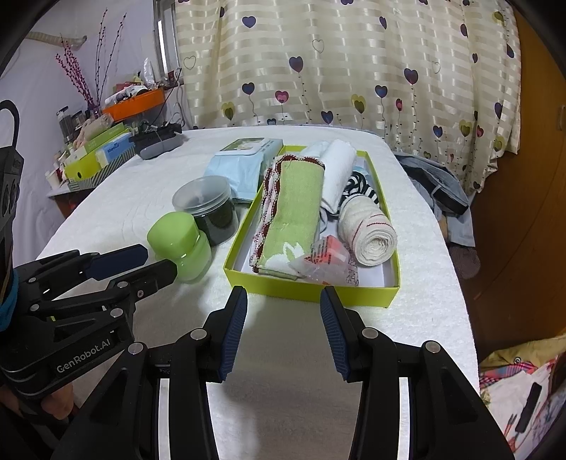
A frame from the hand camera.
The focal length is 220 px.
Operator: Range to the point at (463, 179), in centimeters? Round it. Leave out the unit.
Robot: 72
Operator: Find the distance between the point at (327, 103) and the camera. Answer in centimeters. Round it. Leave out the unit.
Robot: 63
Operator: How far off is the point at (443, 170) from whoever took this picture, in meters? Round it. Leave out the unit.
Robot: 0.57
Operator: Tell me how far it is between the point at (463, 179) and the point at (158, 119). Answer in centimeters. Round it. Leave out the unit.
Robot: 142
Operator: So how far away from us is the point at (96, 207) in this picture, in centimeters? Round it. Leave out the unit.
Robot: 36
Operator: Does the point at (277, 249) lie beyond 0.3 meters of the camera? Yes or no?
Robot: no
